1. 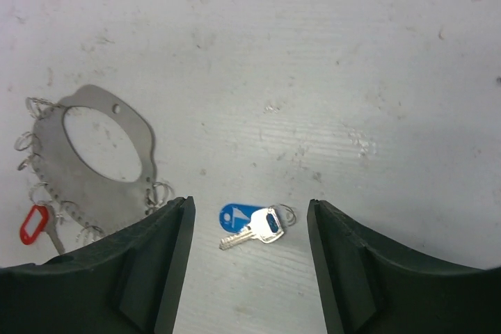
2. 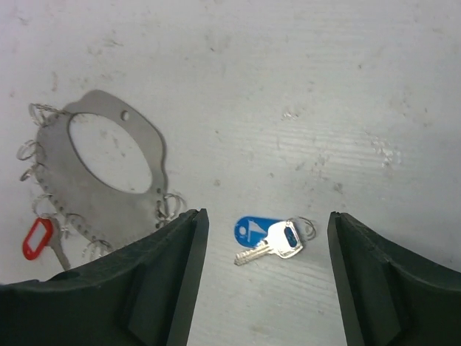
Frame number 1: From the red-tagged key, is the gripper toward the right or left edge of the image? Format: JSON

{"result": "right"}

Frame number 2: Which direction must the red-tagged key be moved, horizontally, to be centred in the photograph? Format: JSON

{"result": "right"}

